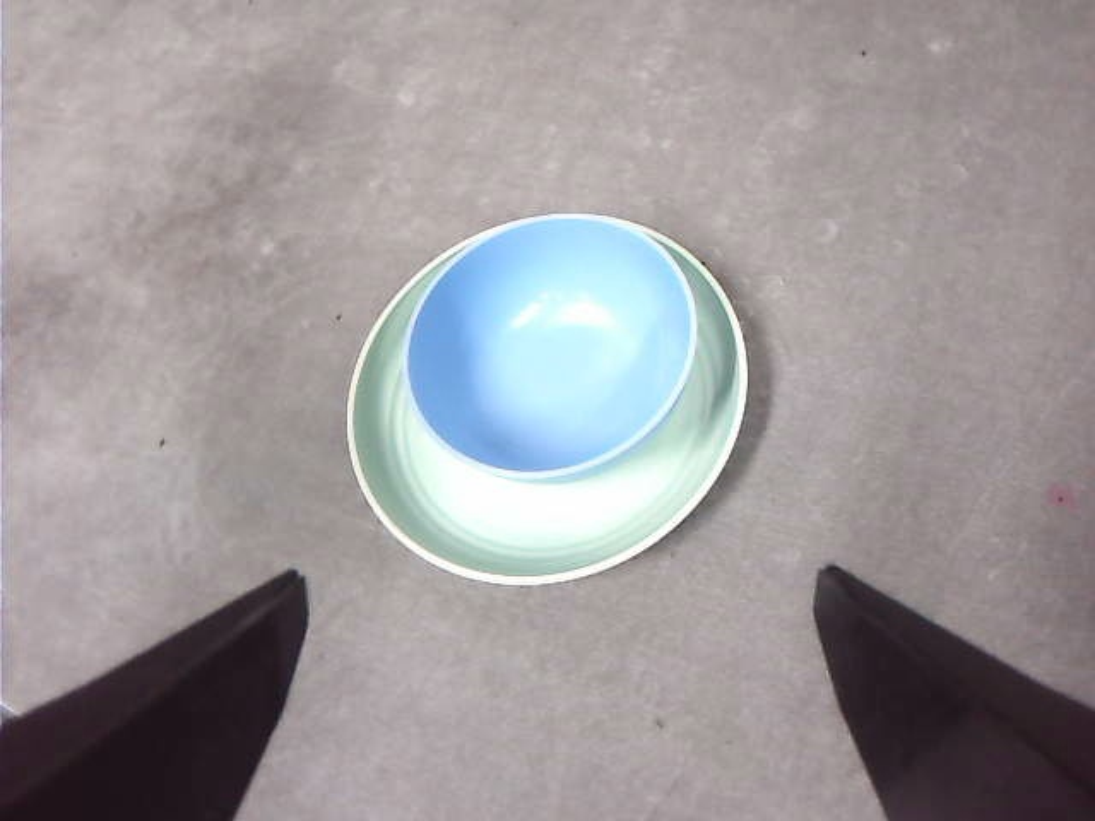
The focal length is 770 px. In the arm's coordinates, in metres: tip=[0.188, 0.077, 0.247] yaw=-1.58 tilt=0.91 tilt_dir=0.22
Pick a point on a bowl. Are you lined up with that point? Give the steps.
Bowl: pixel (553, 346)
Going straight down, the gripper lands at: (712, 744)
Gap right in the picture: about -0.067 m
Gap up in the picture: about 0.195 m
Picture right, in the arm's axes = (cos(yaw), sin(yaw)) = (cos(-1.58), sin(-1.58)) = (-0.009, -1.000)
Picture up, in the arm's axes = (-sin(yaw), cos(yaw)) = (1.000, -0.009)
Move = gap right * picture right + gap up * picture up = -0.067 * (-0.009, -1.000) + 0.195 * (1.000, -0.009) = (0.196, 0.065) m
Target = tip + move = (0.188, 0.077) + (0.196, 0.065) = (0.384, 0.142) m
Distance to move = sqrt(0.196^2 + 0.065^2) = 0.206 m
Lined up (within 0.02 m)? 0.206 >= 0.02, so no
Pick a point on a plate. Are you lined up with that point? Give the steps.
Plate: pixel (556, 503)
Going straight down, the gripper lands at: (712, 744)
Gap right in the picture: about -0.065 m
Gap up in the picture: about 0.106 m
Picture right, in the arm's axes = (cos(yaw), sin(yaw)) = (cos(-1.58), sin(-1.58)) = (-0.009, -1.000)
Picture up, in the arm's axes = (-sin(yaw), cos(yaw)) = (1.000, -0.009)
Move = gap right * picture right + gap up * picture up = -0.065 * (-0.009, -1.000) + 0.106 * (1.000, -0.009) = (0.107, 0.064) m
Target = tip + move = (0.188, 0.077) + (0.107, 0.064) = (0.295, 0.141) m
Distance to move = sqrt(0.107^2 + 0.064^2) = 0.125 m
Lined up (within 0.02 m)? 0.125 >= 0.02, so no
